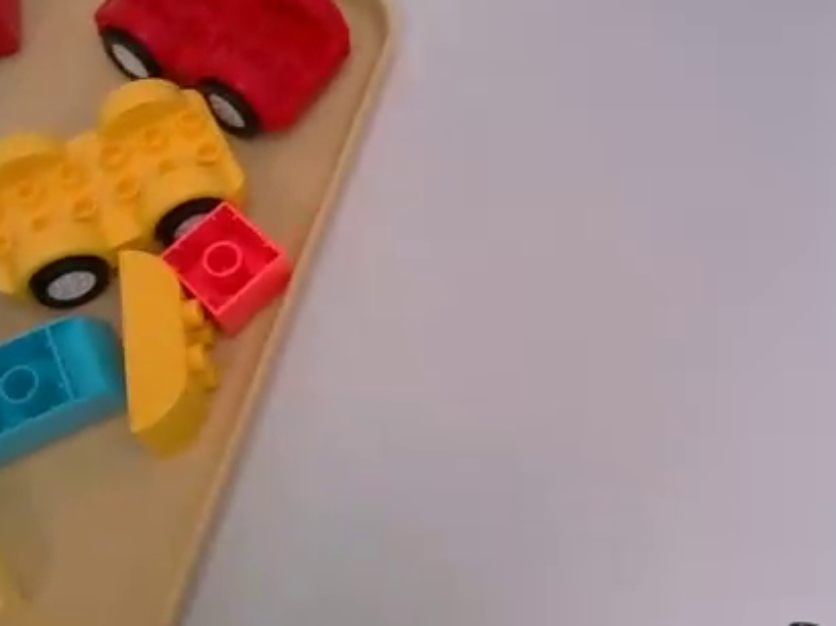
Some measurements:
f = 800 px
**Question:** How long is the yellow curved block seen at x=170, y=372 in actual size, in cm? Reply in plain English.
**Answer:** Around 6.5 cm long.

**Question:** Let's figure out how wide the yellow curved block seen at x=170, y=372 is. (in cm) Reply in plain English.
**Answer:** Something like 2.6 cm.

